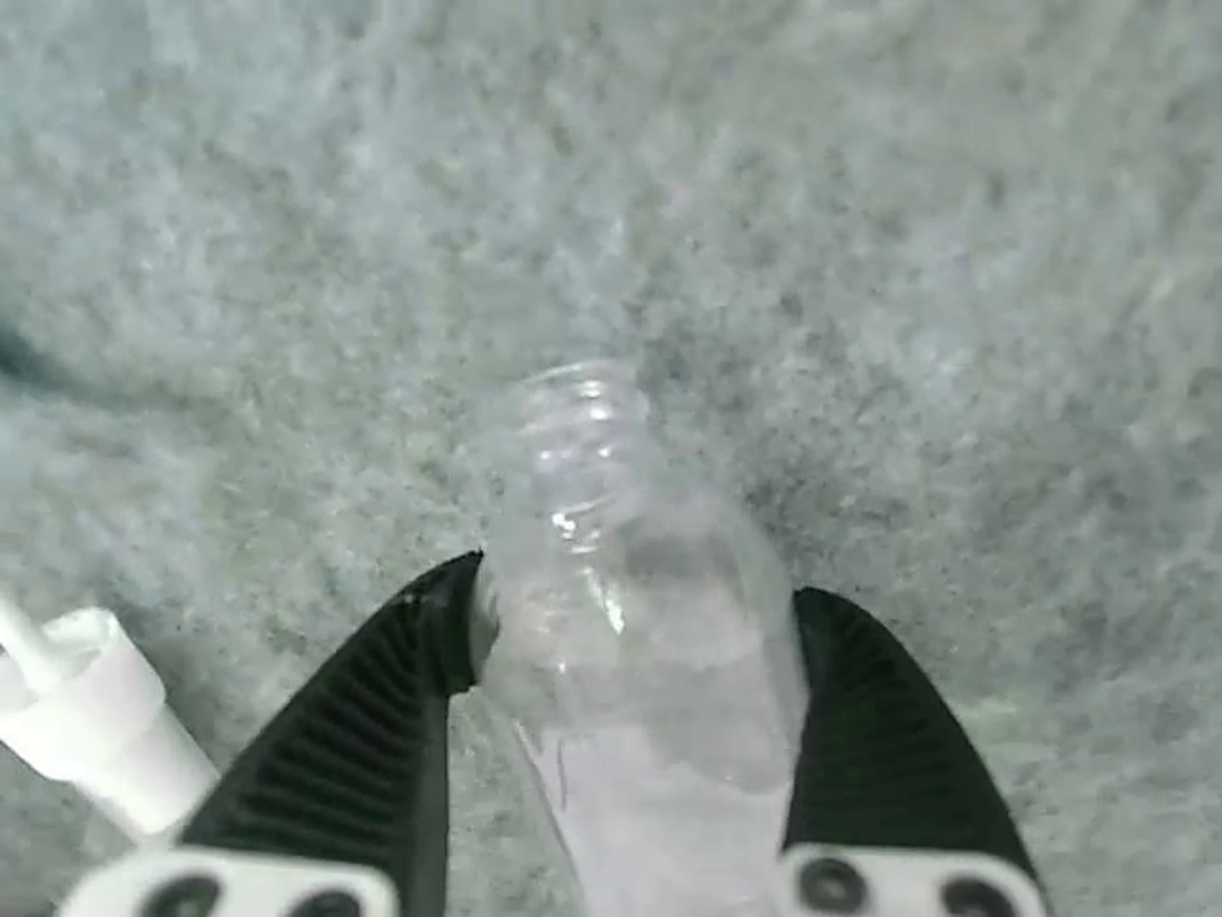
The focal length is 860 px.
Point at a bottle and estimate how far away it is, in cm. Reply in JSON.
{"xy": [634, 640], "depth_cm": 12.2}
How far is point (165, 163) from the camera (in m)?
0.114
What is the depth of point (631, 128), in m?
0.110
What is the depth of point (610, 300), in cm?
11.9
